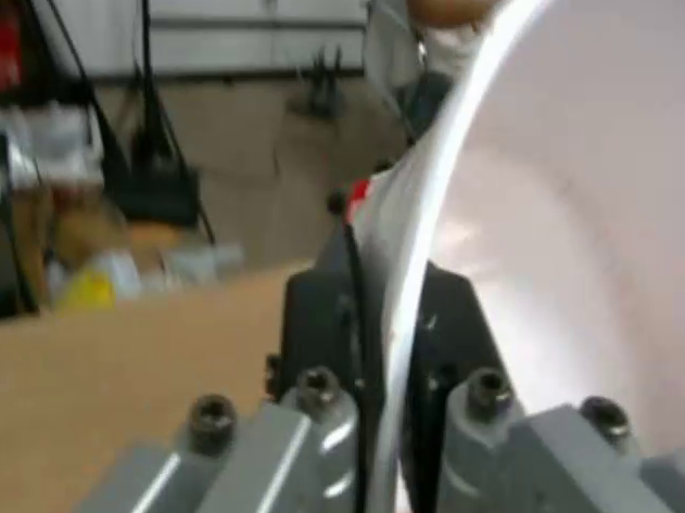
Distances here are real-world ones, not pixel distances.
1. From the spot at x=199, y=223, how far is the spot at x=316, y=33?
150.8 cm
2. Which is nearer in depth, the spot at x=103, y=342 or the spot at x=156, y=132?
the spot at x=103, y=342
3. I need to know if the spot at x=316, y=33 is closer than 700 cm to the camera.
yes
4. Is the spot at x=658, y=165 further back in the scene than the spot at x=46, y=417?
no
5. What's the distance from my viewpoint to the spot at x=649, y=373?
22.2 cm
6. How long would a straight line from the spot at x=649, y=373 to the spot at x=658, y=165 be?
6.5 cm
7. Let me know the depth of the spot at x=199, y=223.
183.5 cm
